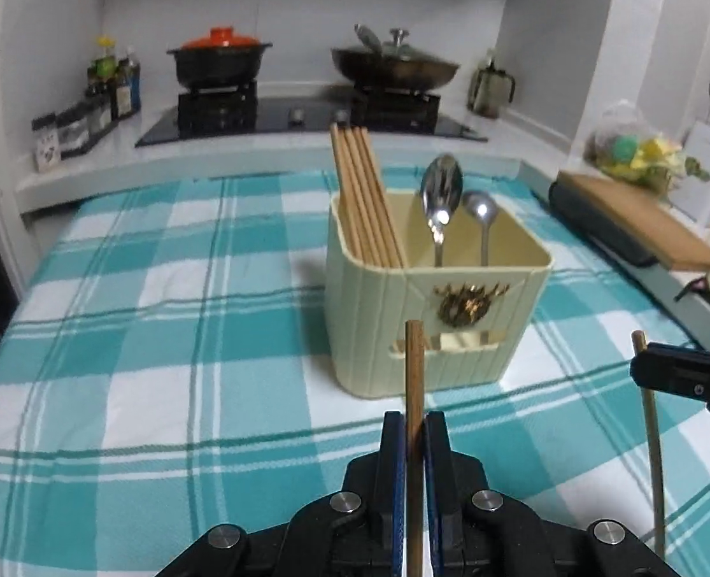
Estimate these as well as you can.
Q: Which one is less deep in the scene, the spot at pixel x=477, y=493 or the spot at pixel x=702, y=185?
A: The spot at pixel x=477, y=493.
Q: The spot at pixel x=104, y=411 is how far from the camera, in mm?
A: 268 mm.
Q: Estimate the true distance between the spot at pixel x=468, y=446 and the spot at pixel x=477, y=493. Measure in mm.
A: 218 mm.
Q: What's the as-the-crow-flies distance from the spot at pixel x=127, y=260 to the spot at pixel x=280, y=135, in mm?
A: 383 mm.
Q: Seen from the camera, which is farther off, the spot at pixel x=280, y=135 or the spot at pixel x=497, y=108?
A: The spot at pixel x=497, y=108.
Q: How far is the spot at pixel x=702, y=185 located from the spot at pixel x=104, y=411, in mm?
A: 1142 mm.
Q: Looking at this photo, what's the depth of the spot at pixel x=468, y=446, in mm?
A: 273 mm.
Q: How far back from the lens is the spot at pixel x=127, y=260, in mm?
A: 441 mm.
